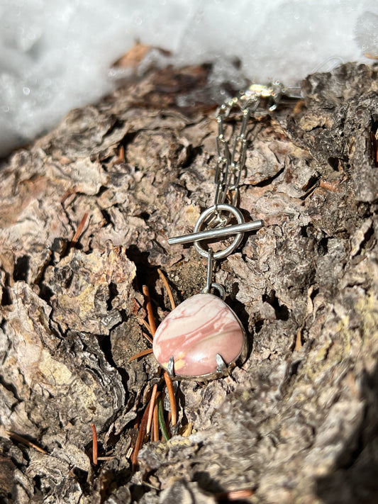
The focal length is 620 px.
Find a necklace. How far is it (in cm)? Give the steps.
Location: (206, 313)
Opposite edges: (191, 377), (251, 86)
Apparent span = √((251 − 191)² + (377 − 86)²) = 297 px
Actual span ≈ 7.0 cm
Distance from the camera = focal length × actual span / apparent span = 620 × 7.0 / 297 = 14.6 cm
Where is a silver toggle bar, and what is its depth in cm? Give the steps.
Location: (216, 232)
Opposite edges: (168, 242), (263, 223)
Apparent span = √((263 − 168)² + (242 − 223)²) = 97 px
Actual span ≈ 2.4 cm
Distance from the camera = focal length × actual span / apparent span = 620 × 2.4 / 97 = 15.3 cm
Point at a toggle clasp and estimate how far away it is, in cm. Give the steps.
Location: (218, 231)
Opposite edges: (169, 244), (262, 220)
Apparent span = √((262 − 169)² + (244 − 220)²) = 96 px
Actual span ≈ 2.4 cm
Distance from the camera = focal length × actual span / apparent span = 620 × 2.4 / 96 = 15.5 cm
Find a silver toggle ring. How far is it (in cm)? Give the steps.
Location: (236, 237)
Opposite edges: (213, 258), (225, 203)
Apparent span = √((225 − 213)² + (258 − 203)²) = 56 px
Actual span ≈ 1.4 cm
Distance from the camera = focal length × actual span / apparent span = 620 × 1.4 / 56 = 15.5 cm
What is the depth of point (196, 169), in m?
0.163
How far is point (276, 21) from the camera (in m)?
0.153
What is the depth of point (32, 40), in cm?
15.1
